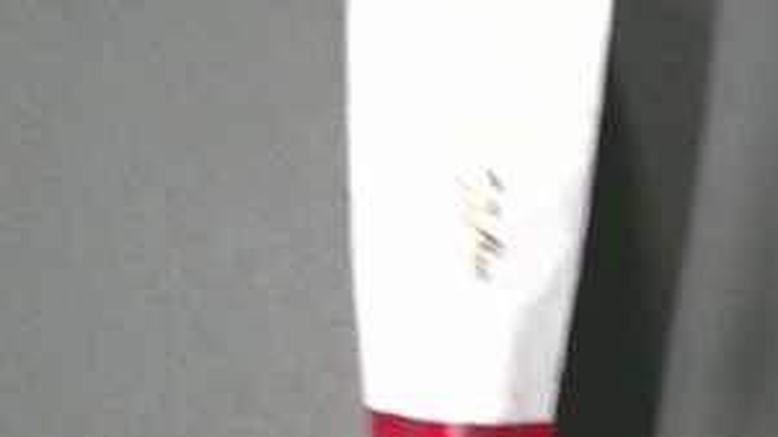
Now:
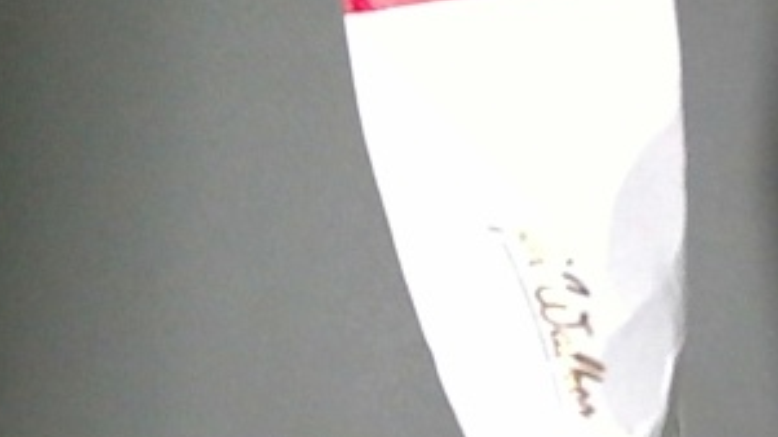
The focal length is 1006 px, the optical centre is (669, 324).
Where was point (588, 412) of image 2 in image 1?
moved
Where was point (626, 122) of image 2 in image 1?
moved
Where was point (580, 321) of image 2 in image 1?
moved
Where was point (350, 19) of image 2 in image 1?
moved
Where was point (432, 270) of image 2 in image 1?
moved
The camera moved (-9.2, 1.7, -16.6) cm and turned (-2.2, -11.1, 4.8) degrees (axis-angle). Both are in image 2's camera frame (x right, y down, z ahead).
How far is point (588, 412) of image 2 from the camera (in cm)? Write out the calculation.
In image 1: it moved, so can't triangulate
Estimated depth ≈ 12.4 cm
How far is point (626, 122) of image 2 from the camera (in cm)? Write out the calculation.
In image 1: it moved, so can't triangulate
Estimated depth ≈ 11.9 cm
